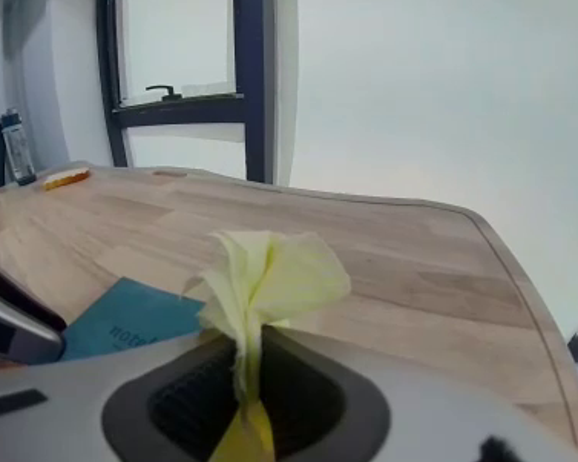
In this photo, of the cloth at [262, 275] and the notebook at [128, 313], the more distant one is the notebook.
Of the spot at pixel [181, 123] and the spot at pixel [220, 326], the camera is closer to the spot at pixel [220, 326].
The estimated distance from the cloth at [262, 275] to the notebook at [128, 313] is 12.9cm.
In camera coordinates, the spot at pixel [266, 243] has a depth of 11.5cm.
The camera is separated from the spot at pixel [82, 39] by 64.4cm.
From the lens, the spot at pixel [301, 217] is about 34.3cm away.
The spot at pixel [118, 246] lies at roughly 24.6cm from the camera.
